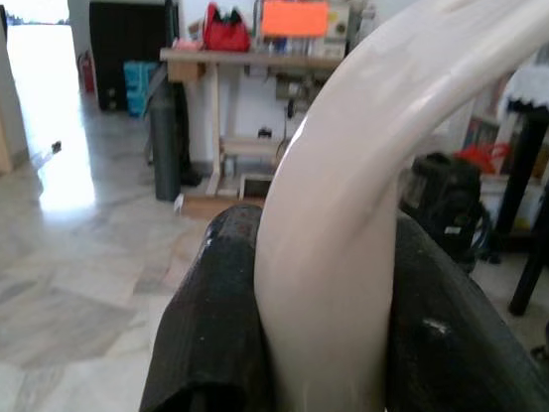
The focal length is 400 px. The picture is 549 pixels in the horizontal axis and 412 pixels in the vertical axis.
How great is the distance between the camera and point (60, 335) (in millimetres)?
1035

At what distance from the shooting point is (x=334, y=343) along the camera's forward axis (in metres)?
0.059

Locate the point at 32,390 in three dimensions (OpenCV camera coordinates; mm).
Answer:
(-559, 426, 887)

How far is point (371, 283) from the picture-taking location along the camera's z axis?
57 millimetres

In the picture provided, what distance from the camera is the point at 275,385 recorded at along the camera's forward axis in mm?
63

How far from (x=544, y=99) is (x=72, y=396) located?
1.565 m

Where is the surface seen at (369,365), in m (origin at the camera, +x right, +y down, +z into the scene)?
(0.015, 0.025, 0.061)

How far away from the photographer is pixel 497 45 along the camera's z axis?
0.067 m

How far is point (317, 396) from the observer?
0.062 m

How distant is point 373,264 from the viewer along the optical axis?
2.25 inches

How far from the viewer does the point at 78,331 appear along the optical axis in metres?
1.055

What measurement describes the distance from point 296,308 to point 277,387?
0.016 meters

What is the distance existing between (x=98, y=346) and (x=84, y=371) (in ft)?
0.259

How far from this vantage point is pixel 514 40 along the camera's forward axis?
0.220 feet

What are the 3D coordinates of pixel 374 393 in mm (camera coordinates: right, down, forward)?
(16, 30, 64)
